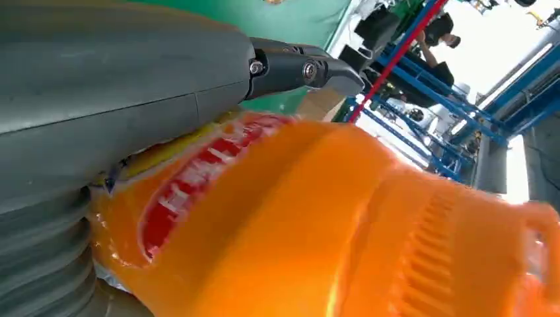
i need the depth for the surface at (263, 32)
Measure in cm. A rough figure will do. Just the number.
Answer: 52
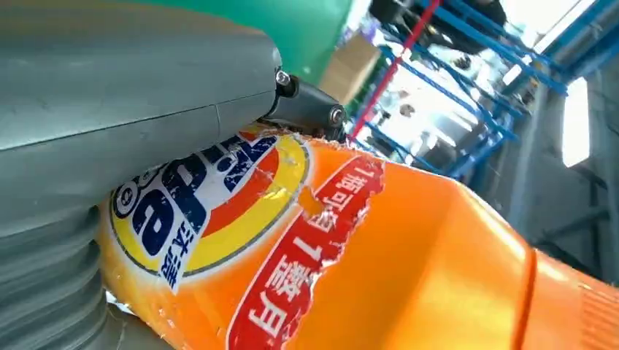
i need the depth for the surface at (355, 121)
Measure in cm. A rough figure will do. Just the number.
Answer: 285
